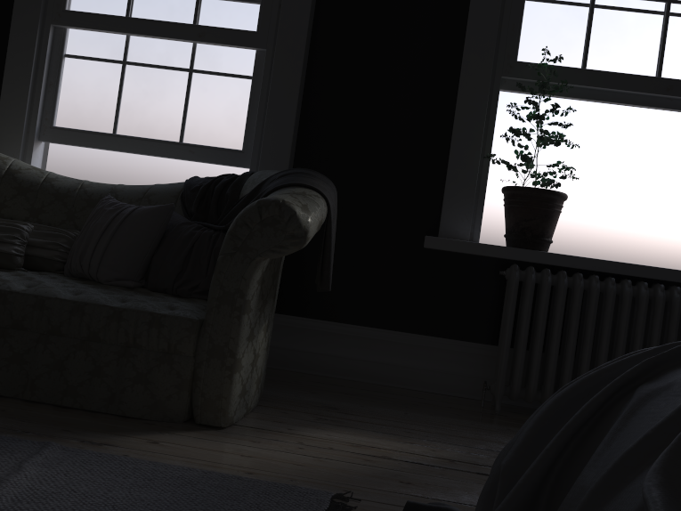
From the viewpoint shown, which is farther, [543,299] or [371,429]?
[543,299]

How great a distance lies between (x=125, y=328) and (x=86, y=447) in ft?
2.06

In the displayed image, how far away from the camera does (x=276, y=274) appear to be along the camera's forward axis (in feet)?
11.7

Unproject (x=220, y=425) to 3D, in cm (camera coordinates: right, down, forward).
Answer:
(-48, 67, 315)

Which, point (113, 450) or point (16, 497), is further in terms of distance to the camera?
point (113, 450)

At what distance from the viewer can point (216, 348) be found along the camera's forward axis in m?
3.15

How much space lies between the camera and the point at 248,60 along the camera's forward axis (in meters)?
4.83

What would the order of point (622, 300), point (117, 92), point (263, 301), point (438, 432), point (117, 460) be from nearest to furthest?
point (117, 460) → point (263, 301) → point (438, 432) → point (622, 300) → point (117, 92)

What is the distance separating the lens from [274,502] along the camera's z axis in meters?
2.36

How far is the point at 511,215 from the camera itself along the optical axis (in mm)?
4430

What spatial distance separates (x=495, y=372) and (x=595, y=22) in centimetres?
211

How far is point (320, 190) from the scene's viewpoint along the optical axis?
3479 millimetres

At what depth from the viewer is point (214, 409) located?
315cm

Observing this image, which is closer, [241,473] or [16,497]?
[16,497]

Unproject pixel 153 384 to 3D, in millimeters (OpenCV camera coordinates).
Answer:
(-744, 512, 3173)

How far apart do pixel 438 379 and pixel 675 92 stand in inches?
84.8

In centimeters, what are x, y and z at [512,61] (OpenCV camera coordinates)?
(100, -113, 457)

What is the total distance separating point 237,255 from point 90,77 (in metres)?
2.40

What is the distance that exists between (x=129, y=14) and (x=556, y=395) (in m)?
3.80

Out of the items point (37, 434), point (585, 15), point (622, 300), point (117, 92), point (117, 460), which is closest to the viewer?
point (117, 460)

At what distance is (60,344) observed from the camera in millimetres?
3245

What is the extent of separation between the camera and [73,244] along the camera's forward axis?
3.99m

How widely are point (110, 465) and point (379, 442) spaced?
1195mm
